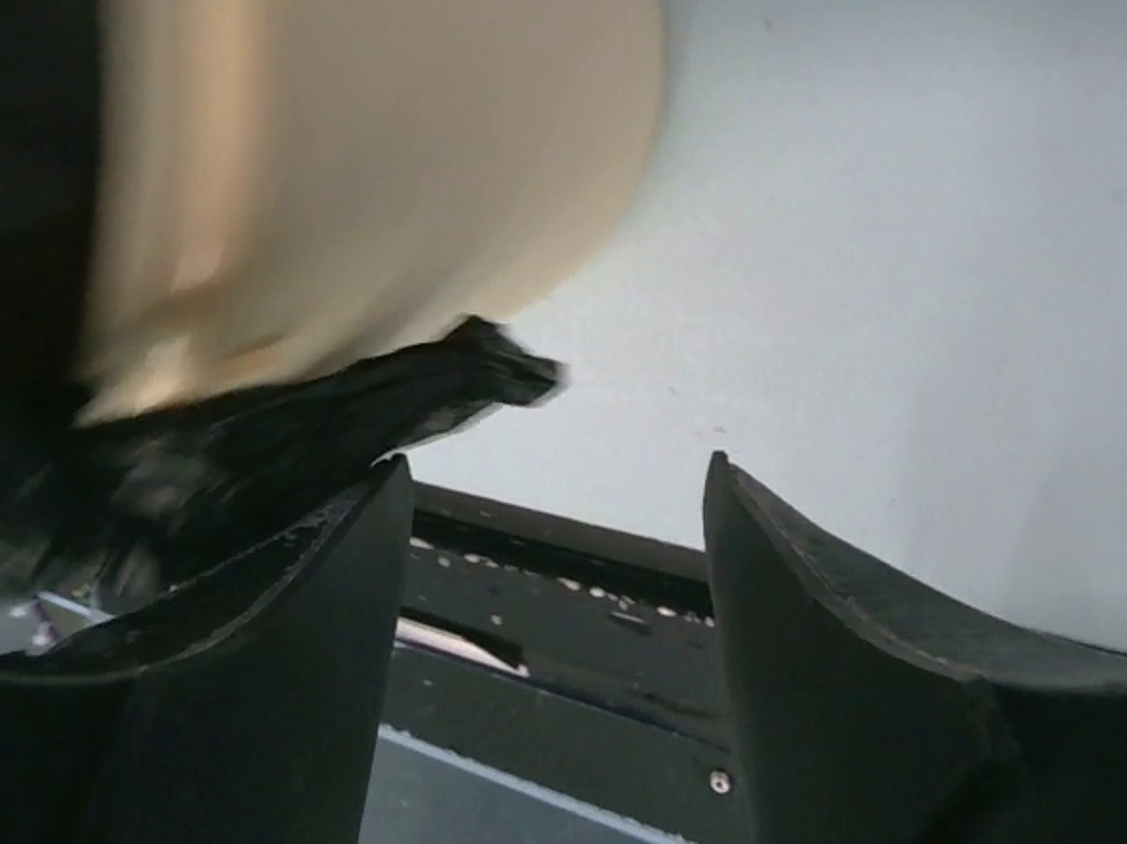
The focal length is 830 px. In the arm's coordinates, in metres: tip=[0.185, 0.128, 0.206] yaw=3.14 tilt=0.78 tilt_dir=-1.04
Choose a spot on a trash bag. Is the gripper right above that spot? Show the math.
Trash bag: at (83, 517)
Where the gripper would land: (786, 318)
Offset right in the picture ≈ -0.056 m
Offset up in the picture ≈ 0.001 m
Picture right, in the arm's axes = (cos(yaw), sin(yaw)) = (cos(3.14), sin(3.14)) = (-1.000, 0.002)
Picture up, in the arm's axes = (-sin(yaw), cos(yaw)) = (-0.002, -1.000)
Move = offset right * picture right + offset up * picture up = -0.056 * (-1.000, 0.002) + 0.001 * (-0.002, -1.000) = (0.056, -0.001) m
Goal = tip + move = (0.185, 0.128) + (0.056, -0.001) = (0.241, 0.127) m
Length of the move = sqrt(0.056^2 + (-0.001)^2) = 0.056 m
Lined up (within 0.02 m)? 0.056 >= 0.02, so no
